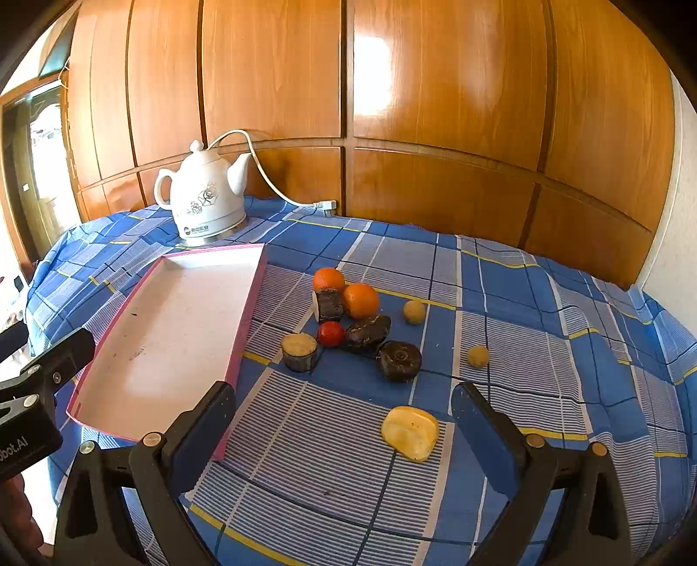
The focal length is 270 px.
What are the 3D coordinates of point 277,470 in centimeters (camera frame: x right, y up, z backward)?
(-5.0, -12.7, -17.2)

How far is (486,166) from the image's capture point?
0.40m

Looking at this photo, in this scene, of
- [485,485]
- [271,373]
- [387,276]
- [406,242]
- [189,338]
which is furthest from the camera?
[406,242]

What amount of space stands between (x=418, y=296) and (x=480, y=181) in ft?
0.95

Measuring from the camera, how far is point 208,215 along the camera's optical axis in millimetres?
430

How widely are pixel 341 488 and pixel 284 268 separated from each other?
30.2cm

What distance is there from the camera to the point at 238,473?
166mm

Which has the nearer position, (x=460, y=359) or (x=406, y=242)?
(x=460, y=359)

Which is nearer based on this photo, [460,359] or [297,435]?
[297,435]

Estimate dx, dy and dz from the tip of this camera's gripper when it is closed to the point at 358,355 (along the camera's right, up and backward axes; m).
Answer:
(0.014, -0.015, -0.138)

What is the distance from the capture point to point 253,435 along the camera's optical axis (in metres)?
0.19

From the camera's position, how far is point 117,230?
594 millimetres

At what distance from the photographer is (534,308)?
0.32 m

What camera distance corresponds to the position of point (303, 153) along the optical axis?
50.2cm

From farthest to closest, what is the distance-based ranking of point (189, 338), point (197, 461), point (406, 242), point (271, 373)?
point (406, 242)
point (189, 338)
point (271, 373)
point (197, 461)

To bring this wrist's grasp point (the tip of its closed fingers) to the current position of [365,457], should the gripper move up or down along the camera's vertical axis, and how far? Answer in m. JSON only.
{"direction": "down", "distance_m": 0.083}

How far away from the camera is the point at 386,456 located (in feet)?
0.61

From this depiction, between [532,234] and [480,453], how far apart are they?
1.778 feet

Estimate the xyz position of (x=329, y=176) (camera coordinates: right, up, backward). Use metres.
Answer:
(-0.029, 0.270, -0.521)

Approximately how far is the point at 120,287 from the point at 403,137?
1.933ft

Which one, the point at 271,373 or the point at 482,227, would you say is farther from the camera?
the point at 482,227

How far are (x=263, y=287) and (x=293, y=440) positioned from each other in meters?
0.22

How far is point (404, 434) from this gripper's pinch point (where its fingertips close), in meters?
0.10

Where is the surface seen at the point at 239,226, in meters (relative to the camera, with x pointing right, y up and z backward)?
(-0.208, 0.157, -0.496)

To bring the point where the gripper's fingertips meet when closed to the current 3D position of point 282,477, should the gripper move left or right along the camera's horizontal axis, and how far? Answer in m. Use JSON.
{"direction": "left", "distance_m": 0.046}

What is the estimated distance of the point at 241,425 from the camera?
0.20 m

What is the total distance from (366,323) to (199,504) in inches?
8.73
